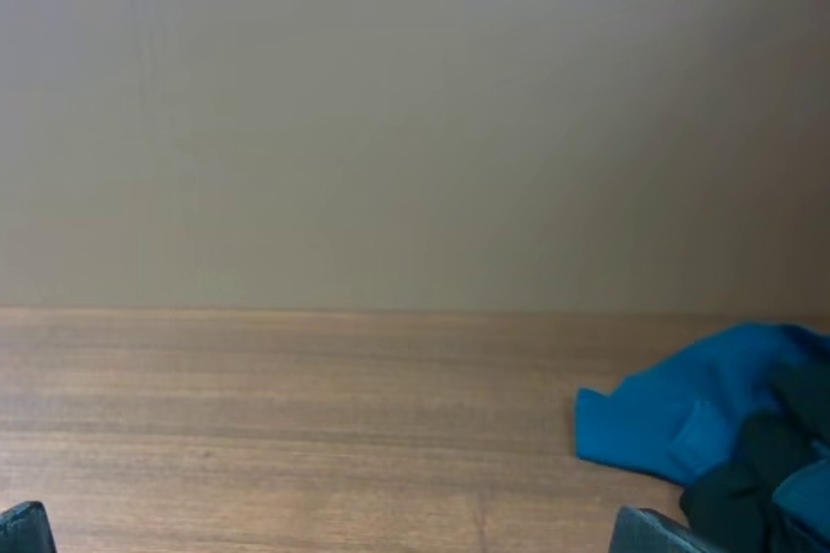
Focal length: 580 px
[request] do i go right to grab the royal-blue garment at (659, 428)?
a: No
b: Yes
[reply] b
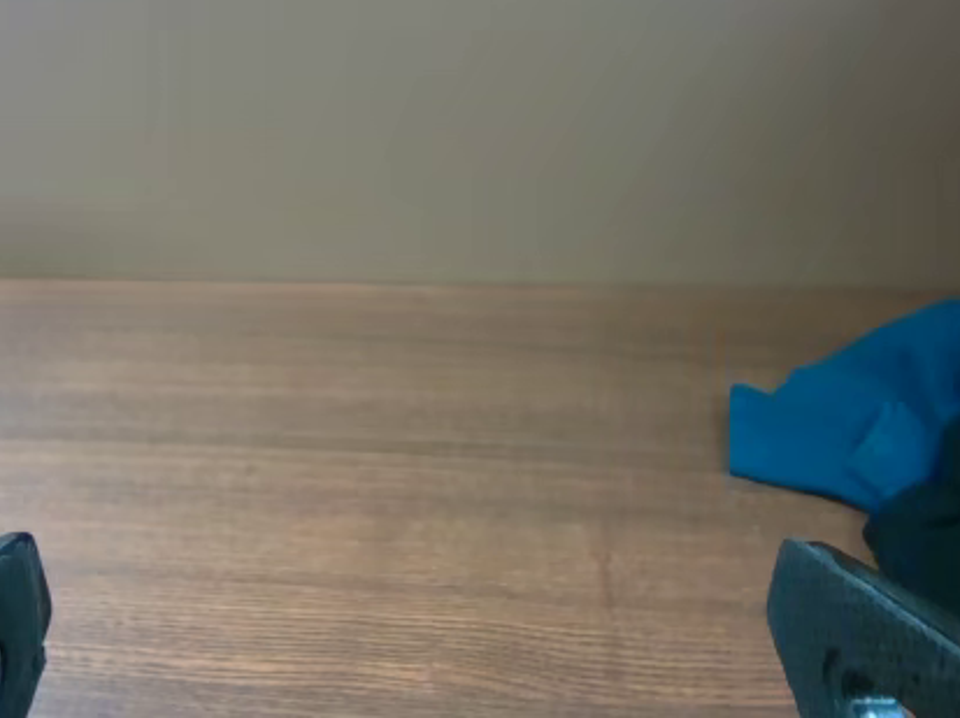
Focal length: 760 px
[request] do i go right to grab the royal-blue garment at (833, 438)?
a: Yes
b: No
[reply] a
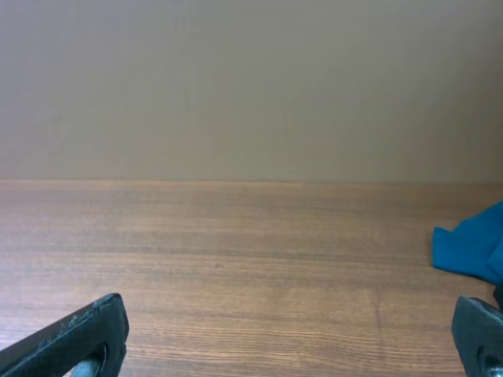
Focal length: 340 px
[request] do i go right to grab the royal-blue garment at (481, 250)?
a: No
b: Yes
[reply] b
